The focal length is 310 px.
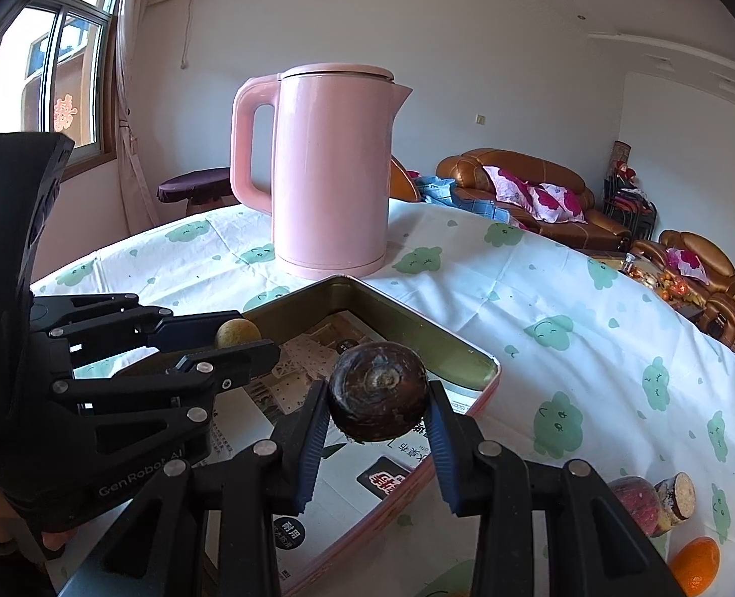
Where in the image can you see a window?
(43,64)

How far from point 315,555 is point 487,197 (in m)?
2.31

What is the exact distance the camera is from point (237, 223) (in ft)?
1.34

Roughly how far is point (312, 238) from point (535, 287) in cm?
24.8

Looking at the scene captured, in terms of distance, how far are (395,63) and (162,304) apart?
2548mm

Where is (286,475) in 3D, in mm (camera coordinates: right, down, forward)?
(-21, 46, 69)

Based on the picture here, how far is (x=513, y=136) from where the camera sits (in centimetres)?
251.3

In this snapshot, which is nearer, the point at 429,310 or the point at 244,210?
the point at 429,310

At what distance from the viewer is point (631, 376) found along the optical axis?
0.725 ft

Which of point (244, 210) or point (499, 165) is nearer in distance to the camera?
point (244, 210)

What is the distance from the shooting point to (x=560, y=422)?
0.600ft

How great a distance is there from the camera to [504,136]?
2500 millimetres

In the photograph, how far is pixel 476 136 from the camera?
2438mm

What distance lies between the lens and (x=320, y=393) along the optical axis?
107mm

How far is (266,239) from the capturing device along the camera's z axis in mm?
408

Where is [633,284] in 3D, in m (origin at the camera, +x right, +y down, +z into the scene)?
(0.309, -0.020, 0.259)

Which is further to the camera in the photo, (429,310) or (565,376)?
(429,310)
